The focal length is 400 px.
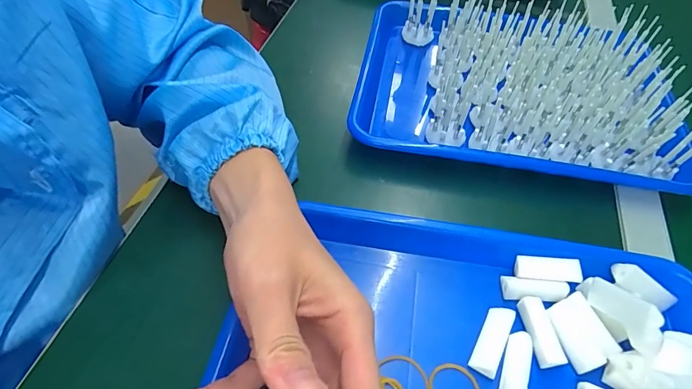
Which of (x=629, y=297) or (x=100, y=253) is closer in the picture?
(x=629, y=297)

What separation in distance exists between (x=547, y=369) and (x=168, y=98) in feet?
1.077

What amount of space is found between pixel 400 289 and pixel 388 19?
0.353m

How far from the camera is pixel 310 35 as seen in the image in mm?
607

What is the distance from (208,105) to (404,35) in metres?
0.281

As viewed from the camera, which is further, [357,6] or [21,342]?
[357,6]

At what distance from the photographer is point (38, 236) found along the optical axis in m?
0.279

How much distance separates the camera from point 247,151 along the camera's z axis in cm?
27.9

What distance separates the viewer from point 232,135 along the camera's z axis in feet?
0.929

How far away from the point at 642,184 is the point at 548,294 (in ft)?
0.513

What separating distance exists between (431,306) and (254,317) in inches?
5.96

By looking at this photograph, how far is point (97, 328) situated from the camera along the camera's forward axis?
320 millimetres

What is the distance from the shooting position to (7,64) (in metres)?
0.232

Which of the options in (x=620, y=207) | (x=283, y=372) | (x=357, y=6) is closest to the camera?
(x=283, y=372)

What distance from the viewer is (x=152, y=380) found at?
322mm

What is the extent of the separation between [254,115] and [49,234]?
155 mm

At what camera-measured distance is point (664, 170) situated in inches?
13.64

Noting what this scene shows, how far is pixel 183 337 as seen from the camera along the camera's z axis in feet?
1.097

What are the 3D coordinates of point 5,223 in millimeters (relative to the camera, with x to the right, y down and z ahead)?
(-216, 18, 270)

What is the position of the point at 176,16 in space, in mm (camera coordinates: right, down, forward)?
(-145, -154, 350)

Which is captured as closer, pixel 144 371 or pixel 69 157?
pixel 69 157

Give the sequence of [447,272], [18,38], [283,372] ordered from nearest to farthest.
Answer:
1. [283,372]
2. [18,38]
3. [447,272]

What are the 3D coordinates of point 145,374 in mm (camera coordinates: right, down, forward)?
(-154, 138, 322)
